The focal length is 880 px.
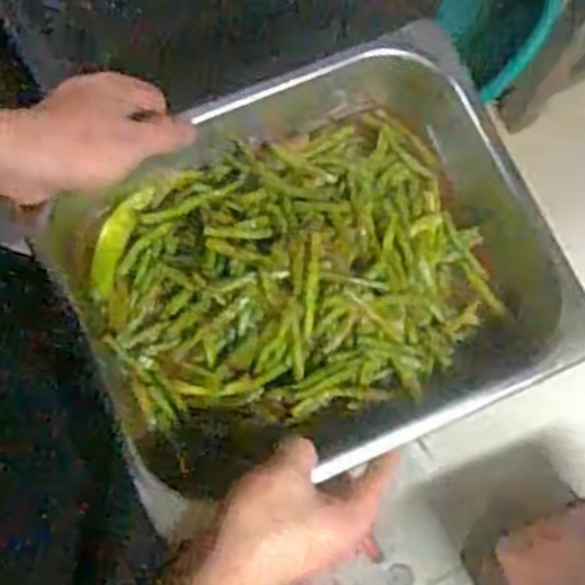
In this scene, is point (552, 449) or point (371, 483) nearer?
point (371, 483)

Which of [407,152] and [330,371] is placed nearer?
[330,371]

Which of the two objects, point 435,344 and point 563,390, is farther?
point 563,390

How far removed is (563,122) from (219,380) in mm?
1868

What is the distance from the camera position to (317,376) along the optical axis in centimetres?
59.5

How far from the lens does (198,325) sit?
605 mm

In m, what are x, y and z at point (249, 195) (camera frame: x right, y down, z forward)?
(-0.031, -0.067, 0.618)

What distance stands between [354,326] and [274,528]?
159 millimetres

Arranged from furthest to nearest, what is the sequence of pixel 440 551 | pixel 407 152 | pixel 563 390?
pixel 563 390 > pixel 440 551 > pixel 407 152

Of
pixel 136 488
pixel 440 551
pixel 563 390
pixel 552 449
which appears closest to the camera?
pixel 136 488

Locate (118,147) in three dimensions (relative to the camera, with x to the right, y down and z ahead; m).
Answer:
(-0.108, -0.089, 0.542)

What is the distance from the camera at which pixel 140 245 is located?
61.5 cm

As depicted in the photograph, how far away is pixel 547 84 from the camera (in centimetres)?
169.7

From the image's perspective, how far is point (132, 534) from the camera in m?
0.50

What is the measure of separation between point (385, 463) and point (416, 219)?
0.606 ft

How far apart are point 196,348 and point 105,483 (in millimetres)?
126

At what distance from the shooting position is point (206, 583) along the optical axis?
478 millimetres

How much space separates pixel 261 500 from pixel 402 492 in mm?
1103

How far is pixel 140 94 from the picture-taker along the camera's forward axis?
576 mm

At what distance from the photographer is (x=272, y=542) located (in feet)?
1.62

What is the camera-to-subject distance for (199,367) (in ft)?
1.97

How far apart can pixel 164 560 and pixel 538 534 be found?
96.7cm

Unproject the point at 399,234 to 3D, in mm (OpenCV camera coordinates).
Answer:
(74, -39, 616)
